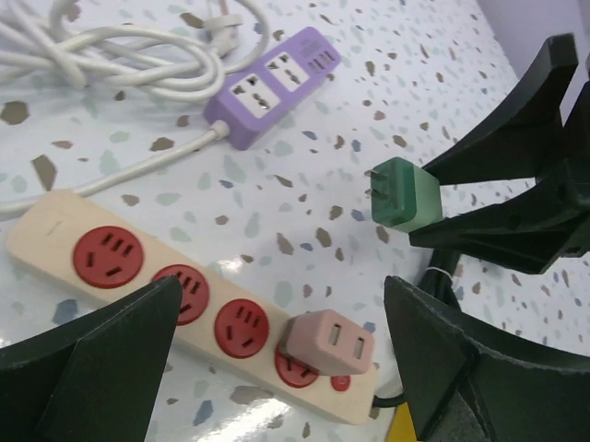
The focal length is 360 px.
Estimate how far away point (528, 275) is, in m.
0.460
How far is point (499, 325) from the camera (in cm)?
39.9
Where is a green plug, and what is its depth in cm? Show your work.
Location: (407, 204)
Opposite edges: (404, 160), (407, 232)
Apparent size = √((407 - 404)² + (232 - 160)²) = 72 px
Actual size ≈ 4.9 cm
Distance = focal length × actual size / apparent size = 360 × 4.9 / 72 = 24.5 cm
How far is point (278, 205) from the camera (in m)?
0.307
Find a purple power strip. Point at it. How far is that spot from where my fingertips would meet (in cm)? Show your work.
Where the fingertips would meet: pixel (281, 283), depth ≈ 14.8 cm
Purple power strip: pixel (316, 57), depth ≈ 35.0 cm
Forward = object depth - fingertip depth = 35.0 - 14.8 = 20.2 cm
Right of the fingertips ≈ 2.4 cm
Down from the fingertips ≈ -18.7 cm
Straight-line distance = √(forward² + right² + down²) = √(20.2² + 2.4² + (-18.7)²) = 27.6 cm
